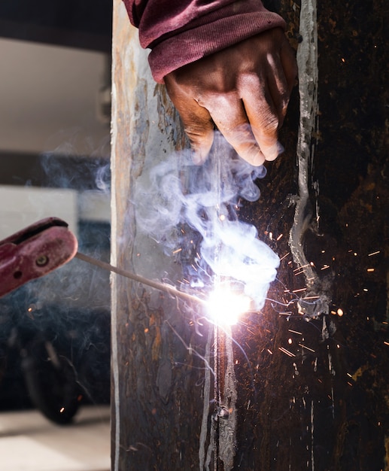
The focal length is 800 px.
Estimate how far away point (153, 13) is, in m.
0.697
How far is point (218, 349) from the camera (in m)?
0.699
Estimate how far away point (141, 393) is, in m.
0.826
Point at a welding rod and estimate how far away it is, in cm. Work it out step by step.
Location: (140, 279)
Endpoints: (75, 255), (205, 303)
Size in pixels = √((205 - 75)² + (303 - 255)²) = 139 px
Real size ≈ 11.5 cm
Distance = focal length · real size / size in pixels = 800 · 11.5 / 139 = 66.2 cm
